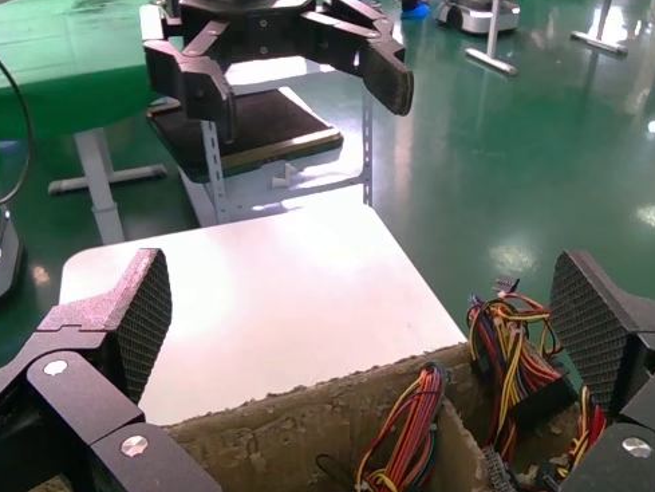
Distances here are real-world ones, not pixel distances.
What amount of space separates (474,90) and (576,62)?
884mm

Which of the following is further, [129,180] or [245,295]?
[129,180]

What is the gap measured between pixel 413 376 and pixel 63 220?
2.256 metres

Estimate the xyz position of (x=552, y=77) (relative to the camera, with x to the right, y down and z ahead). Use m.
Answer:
(1.395, -1.049, 3.601)

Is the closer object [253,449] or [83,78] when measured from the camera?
[253,449]

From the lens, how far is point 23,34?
1.548 m

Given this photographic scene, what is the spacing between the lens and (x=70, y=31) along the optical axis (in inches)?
61.07

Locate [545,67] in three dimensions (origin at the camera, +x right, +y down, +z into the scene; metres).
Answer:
(1.411, -1.154, 3.752)

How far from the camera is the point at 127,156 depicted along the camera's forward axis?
279.1 centimetres

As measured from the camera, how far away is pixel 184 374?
0.814 meters

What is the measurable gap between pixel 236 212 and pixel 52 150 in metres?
1.657

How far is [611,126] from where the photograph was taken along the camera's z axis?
3.010 metres

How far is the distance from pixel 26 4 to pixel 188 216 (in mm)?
936

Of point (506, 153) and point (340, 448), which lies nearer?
point (340, 448)

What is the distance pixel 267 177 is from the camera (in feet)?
5.928

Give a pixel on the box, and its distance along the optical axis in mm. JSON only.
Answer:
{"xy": [285, 431], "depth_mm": 433}

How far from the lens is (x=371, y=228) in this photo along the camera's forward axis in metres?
1.084

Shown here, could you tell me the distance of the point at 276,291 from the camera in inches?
37.59
